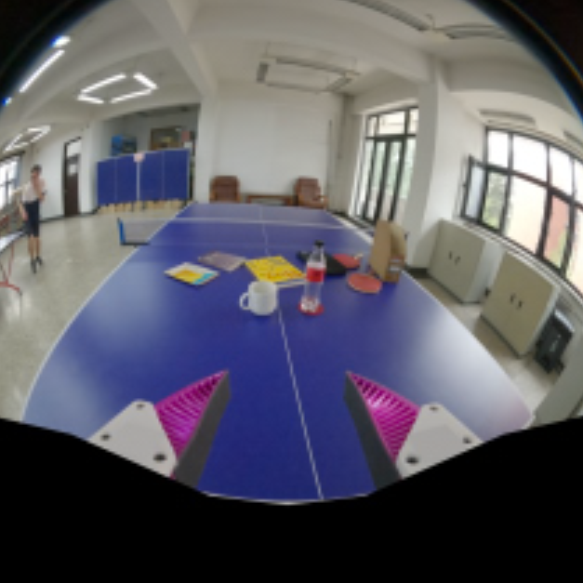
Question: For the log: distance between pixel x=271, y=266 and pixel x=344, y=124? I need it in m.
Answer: 6.50

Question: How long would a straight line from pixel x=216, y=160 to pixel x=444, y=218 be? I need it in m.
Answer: 5.48

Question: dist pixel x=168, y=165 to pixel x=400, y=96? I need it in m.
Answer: 5.59

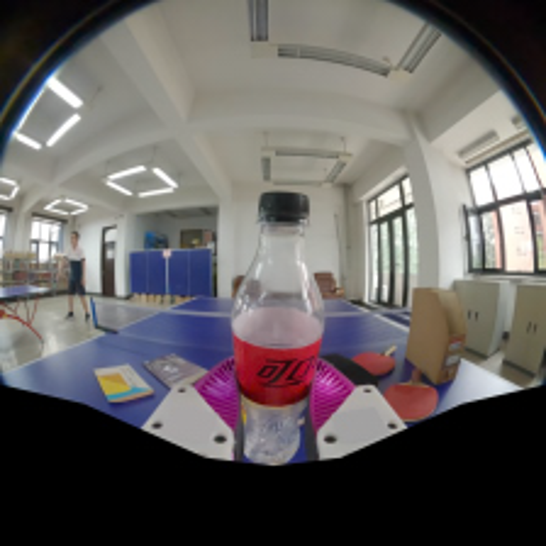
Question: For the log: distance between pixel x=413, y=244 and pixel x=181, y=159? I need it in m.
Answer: 5.45

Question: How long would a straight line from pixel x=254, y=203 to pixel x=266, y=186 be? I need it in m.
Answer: 0.65

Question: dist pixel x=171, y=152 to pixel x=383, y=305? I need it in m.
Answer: 6.17

